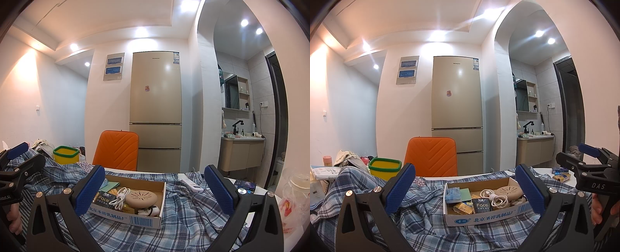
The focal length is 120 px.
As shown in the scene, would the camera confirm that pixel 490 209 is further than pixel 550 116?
No

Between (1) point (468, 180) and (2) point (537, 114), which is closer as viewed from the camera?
(1) point (468, 180)

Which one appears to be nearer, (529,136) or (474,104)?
(474,104)

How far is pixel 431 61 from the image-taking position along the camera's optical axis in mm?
1593

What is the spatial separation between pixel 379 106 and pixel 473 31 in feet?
6.05

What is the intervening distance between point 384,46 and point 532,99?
2.96 m

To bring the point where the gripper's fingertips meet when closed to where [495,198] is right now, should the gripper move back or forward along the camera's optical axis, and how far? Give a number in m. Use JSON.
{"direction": "forward", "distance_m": 0.136}

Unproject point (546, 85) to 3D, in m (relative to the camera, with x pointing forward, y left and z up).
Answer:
(1.784, -1.586, 0.842)

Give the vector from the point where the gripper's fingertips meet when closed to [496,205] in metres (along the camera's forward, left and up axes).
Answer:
(0.099, -0.074, -0.142)

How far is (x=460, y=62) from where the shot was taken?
1175mm

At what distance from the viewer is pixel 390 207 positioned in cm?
6.0

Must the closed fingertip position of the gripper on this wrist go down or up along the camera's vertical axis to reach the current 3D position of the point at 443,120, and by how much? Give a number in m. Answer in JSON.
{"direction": "up", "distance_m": 0.125}

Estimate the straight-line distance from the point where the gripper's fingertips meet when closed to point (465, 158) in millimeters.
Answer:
1079

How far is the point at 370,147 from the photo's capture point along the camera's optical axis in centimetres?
246.2

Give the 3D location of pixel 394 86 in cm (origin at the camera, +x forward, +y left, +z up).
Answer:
(148.1, 104.7, 63.9)

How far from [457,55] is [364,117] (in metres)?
2.71

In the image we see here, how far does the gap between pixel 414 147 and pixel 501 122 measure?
3.259 ft

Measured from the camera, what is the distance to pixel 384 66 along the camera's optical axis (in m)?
1.43

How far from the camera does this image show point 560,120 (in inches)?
60.97

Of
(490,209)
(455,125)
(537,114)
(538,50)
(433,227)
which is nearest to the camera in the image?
(433,227)

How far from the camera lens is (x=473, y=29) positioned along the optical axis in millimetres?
1340

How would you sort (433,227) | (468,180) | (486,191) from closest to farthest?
(433,227) < (486,191) < (468,180)

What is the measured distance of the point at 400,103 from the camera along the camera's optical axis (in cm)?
150.9

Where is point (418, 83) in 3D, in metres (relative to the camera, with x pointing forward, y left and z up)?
(1.559, 0.676, 0.675)

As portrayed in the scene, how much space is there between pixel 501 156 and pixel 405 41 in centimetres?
235.1

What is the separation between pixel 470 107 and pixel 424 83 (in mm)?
878

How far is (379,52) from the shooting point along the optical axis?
1431mm
